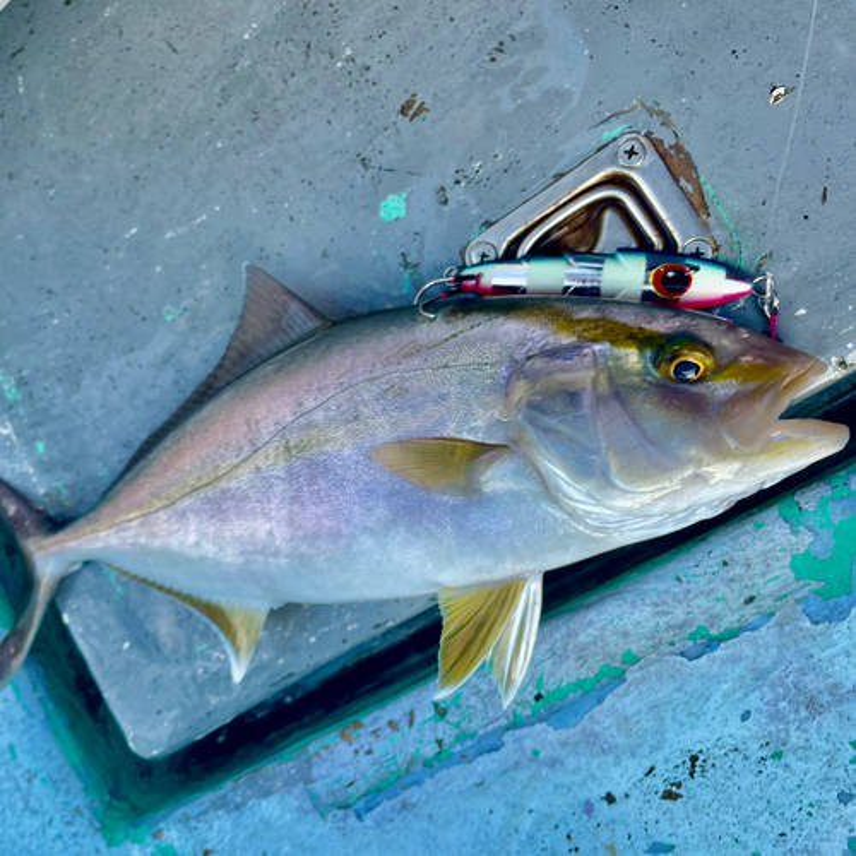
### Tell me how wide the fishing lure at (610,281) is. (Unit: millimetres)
Around 19 millimetres across.

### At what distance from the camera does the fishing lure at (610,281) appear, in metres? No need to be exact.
0.39 metres from the camera.

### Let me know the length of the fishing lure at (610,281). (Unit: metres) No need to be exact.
That's around 0.14 metres.

